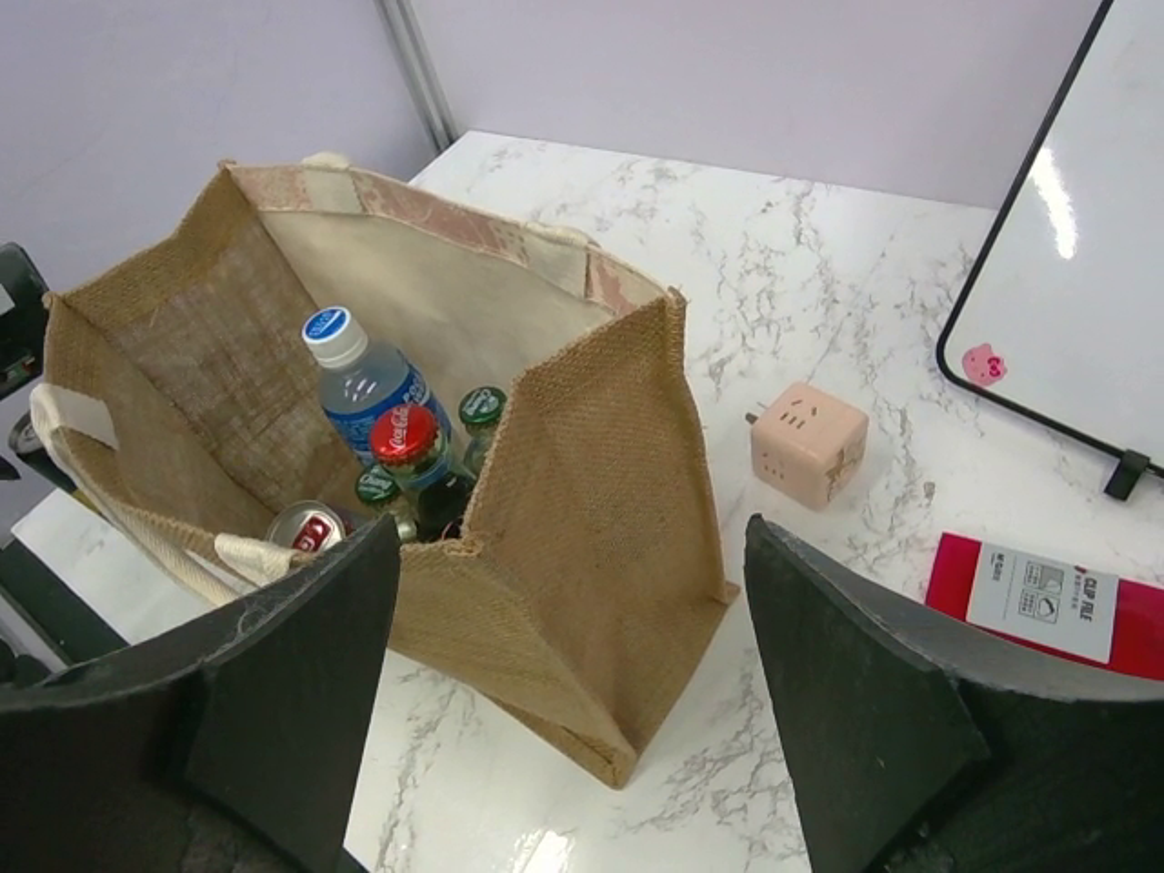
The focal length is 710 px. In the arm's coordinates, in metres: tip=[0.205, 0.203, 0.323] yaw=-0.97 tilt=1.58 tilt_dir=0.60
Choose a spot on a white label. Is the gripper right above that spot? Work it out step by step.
White label: pixel (1032, 599)
Going straight down, the gripper lands at: (707, 849)
Gap right in the picture ~ 0.202 m
Gap up in the picture ~ 0.114 m
Picture right, in the arm's axes = (cos(yaw), sin(yaw)) = (cos(-0.97), sin(-0.97)) = (0.565, -0.825)
Picture up, in the arm's axes = (-sin(yaw), cos(yaw)) = (0.825, 0.565)
Move = gap right * picture right + gap up * picture up = 0.202 * (0.565, -0.825) + 0.114 * (0.825, 0.565) = (0.208, -0.102) m
Target = tip + move = (0.205, 0.203) + (0.208, -0.102) = (0.413, 0.101) m
Distance to move = sqrt(0.208**2 + (-0.102)**2) = 0.232 m
Lined up (within 0.02 m)? 0.232 >= 0.02, so no
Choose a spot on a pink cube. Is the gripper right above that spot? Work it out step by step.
Pink cube: pixel (810, 435)
Going straight down, the gripper lands at: (707, 849)
Gap right in the picture ~ 0.099 m
Gap up in the picture ~ 0.220 m
Picture right, in the arm's axes = (cos(yaw), sin(yaw)) = (cos(-0.97), sin(-0.97)) = (0.565, -0.825)
Picture up, in the arm's axes = (-sin(yaw), cos(yaw)) = (0.825, 0.565)
Move = gap right * picture right + gap up * picture up = 0.099 * (0.565, -0.825) + 0.220 * (0.825, 0.565) = (0.237, 0.043) m
Target = tip + move = (0.205, 0.203) + (0.237, 0.043) = (0.442, 0.246) m
Distance to move = sqrt(0.237**2 + 0.043**2) = 0.241 m
Lined up (within 0.02 m)? 0.241 >= 0.02, so no
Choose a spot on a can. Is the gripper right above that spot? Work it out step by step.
Can: pixel (310, 526)
Going straight down, the gripper lands at: (707, 849)
Gap right in the picture ~ -0.193 m
Gap up in the picture ~ 0.144 m
Picture right, in the arm's axes = (cos(yaw), sin(yaw)) = (cos(-0.97), sin(-0.97)) = (0.565, -0.825)
Picture up, in the arm's axes = (-sin(yaw), cos(yaw)) = (0.825, 0.565)
Move = gap right * picture right + gap up * picture up = -0.193 * (0.565, -0.825) + 0.144 * (0.825, 0.565) = (0.010, 0.241) m
Target = tip + move = (0.205, 0.203) + (0.010, 0.241) = (0.215, 0.444) m
Distance to move = sqrt(0.010**2 + 0.241**2) = 0.241 m
Lined up (within 0.02 m)? 0.241 >= 0.02, so no
